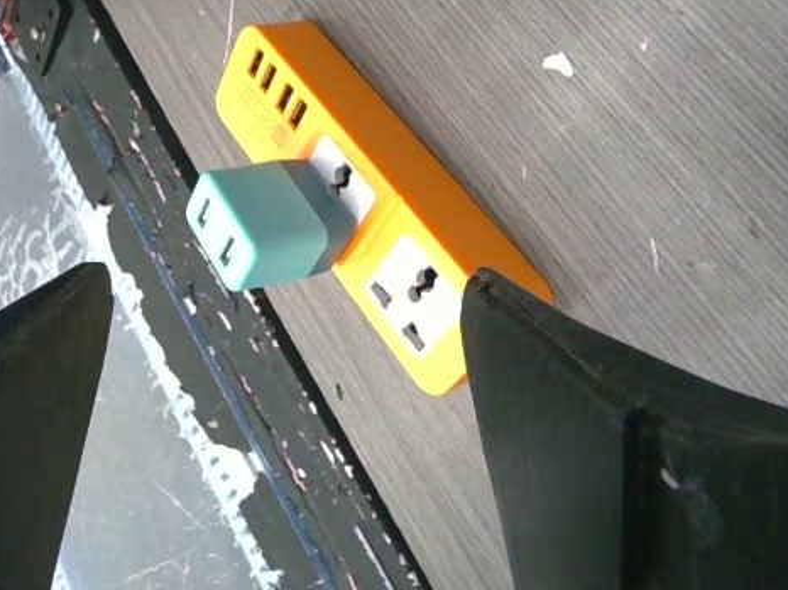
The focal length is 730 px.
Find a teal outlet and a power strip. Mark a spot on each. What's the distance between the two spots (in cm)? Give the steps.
Teal outlet: pixel (271, 227), depth ≈ 24.7 cm
Power strip: pixel (301, 109), depth ≈ 28.3 cm
Difference across the image ≈ 4.5 cm
Depth difference = 28.3 - 24.7 = 3.6 cm
Total distance = sqrt(difference across the image^2 + depth difference^2) = sqrt(4.5^2 + 3.6^2) = 5.8 cm
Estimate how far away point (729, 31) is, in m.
0.191
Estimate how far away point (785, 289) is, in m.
0.192
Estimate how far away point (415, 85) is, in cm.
27.5
